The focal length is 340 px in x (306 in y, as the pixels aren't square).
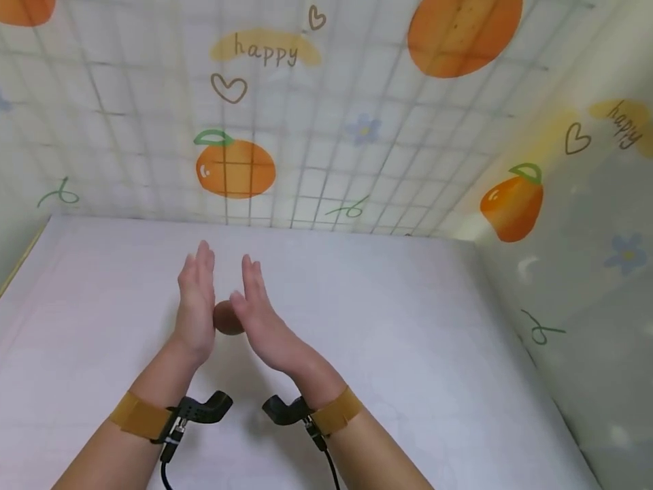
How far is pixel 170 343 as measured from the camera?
1.242 ft

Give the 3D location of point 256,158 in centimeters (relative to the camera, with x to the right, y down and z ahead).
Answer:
(-13.8, -18.5, 64.6)

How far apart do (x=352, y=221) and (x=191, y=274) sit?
0.518 metres

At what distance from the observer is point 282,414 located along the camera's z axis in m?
0.424

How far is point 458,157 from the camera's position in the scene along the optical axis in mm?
678

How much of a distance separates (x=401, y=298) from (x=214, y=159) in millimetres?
491

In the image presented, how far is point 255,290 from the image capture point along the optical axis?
0.456m

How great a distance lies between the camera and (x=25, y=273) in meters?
0.613

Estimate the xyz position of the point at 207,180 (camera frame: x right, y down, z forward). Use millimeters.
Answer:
(-245, -148, 676)

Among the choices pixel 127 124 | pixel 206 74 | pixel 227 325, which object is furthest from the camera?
pixel 127 124

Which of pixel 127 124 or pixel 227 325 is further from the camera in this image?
pixel 127 124

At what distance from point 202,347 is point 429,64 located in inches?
21.49

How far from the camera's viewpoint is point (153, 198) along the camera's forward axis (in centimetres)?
71.5

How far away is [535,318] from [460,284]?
169 millimetres

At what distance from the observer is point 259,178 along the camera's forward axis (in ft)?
2.267

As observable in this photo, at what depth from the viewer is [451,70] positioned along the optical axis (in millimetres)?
532

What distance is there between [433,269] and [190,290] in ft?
1.981

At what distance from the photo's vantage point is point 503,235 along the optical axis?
770 millimetres

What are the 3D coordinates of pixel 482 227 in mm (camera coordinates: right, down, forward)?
(370, -47, 835)

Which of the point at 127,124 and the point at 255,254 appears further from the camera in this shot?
the point at 255,254

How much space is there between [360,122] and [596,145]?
0.378m

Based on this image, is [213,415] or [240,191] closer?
[213,415]

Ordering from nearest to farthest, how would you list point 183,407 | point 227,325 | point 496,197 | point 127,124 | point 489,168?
point 183,407 → point 227,325 → point 127,124 → point 489,168 → point 496,197
